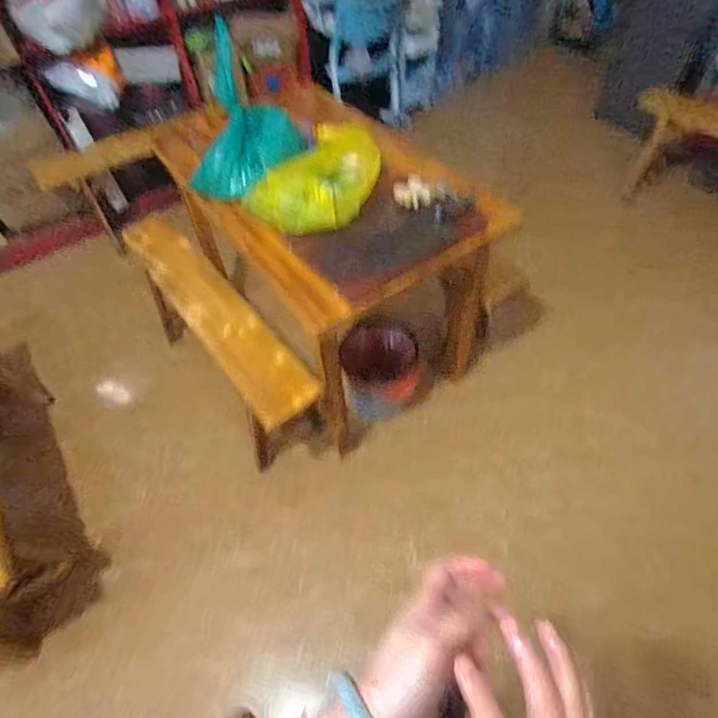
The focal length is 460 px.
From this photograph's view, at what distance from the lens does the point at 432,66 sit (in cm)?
245.7

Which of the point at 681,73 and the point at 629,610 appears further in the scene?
the point at 681,73

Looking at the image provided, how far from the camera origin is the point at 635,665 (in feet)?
3.834

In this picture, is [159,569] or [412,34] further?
[412,34]

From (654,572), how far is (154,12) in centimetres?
254.6

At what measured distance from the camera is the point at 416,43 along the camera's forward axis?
2.308m

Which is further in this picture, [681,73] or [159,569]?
[681,73]

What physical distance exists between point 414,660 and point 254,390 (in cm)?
93.0

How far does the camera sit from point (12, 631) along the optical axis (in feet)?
3.656

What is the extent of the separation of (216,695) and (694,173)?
98.36 inches

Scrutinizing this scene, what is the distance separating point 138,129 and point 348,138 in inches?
53.83

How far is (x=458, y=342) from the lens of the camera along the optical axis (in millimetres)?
1485

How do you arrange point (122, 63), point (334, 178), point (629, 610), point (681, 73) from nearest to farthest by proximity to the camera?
1. point (334, 178)
2. point (629, 610)
3. point (122, 63)
4. point (681, 73)

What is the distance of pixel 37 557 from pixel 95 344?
0.859 m

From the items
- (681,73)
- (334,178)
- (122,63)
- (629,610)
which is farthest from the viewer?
(681,73)

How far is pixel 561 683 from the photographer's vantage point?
25.5 centimetres

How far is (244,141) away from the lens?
111.1cm

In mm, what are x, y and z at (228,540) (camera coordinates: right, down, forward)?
(-369, 513, 1295)

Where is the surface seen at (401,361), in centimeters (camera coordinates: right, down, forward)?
(13.2, 0.8, 144.2)

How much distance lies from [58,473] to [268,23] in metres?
1.976

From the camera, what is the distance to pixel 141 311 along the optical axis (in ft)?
6.322

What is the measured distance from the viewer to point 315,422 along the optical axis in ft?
4.649

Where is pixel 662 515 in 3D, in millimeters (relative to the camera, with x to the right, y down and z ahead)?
(885, 455, 1341)
